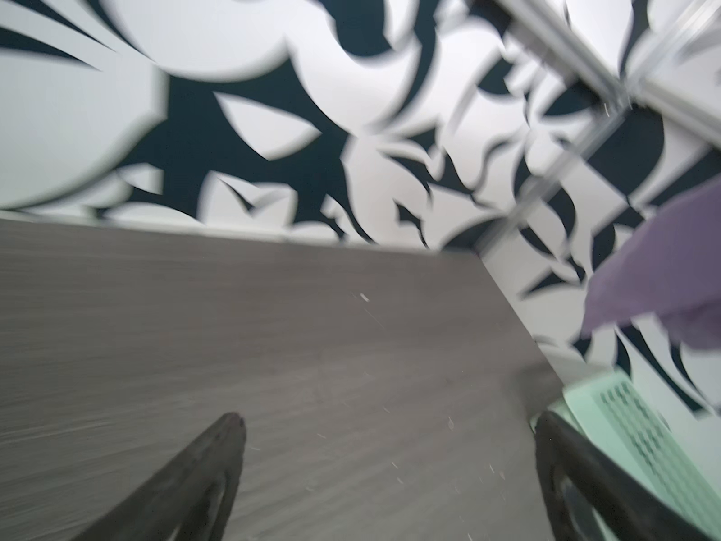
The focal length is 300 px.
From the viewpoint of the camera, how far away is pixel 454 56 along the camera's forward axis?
407 millimetres

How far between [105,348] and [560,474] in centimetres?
37.2

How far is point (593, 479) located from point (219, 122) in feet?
1.449

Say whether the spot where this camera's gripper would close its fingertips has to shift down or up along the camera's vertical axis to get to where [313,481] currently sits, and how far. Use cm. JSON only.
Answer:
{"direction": "down", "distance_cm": 14.6}

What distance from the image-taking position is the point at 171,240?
412 millimetres

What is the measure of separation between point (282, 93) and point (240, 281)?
23.1 centimetres

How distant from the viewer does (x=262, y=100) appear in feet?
1.237

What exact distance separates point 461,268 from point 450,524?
1.528ft

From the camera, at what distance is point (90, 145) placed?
14.02 inches

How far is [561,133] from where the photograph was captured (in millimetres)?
590

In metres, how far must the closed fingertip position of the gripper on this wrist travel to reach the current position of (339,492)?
0.271

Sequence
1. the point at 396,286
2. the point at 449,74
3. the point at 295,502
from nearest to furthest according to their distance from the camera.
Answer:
the point at 295,502 < the point at 449,74 < the point at 396,286

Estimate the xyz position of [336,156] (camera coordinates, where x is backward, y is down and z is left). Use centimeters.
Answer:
(-46.6, -16.5, 3.4)

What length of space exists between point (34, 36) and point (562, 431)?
459mm

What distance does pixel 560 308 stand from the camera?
64.8cm

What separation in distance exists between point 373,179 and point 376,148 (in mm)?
56

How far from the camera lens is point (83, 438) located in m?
0.266

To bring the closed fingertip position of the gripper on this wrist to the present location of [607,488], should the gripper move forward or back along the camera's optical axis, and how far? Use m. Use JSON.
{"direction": "back", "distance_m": 0.033}

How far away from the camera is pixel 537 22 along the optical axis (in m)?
0.375

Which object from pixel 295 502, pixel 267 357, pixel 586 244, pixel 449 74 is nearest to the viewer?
pixel 295 502

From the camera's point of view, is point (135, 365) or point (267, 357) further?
point (267, 357)

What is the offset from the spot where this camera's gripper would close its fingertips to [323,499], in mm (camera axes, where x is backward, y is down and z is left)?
(-208, 159, 41)

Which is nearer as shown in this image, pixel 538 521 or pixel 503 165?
pixel 538 521

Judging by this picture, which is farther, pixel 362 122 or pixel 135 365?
pixel 362 122

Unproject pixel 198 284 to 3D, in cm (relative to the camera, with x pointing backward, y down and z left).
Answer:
(-39.0, 1.5, 19.6)

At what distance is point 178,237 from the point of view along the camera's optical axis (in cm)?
41.9

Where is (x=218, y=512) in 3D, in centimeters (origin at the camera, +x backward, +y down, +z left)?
(-8.8, 6.1, 3.8)
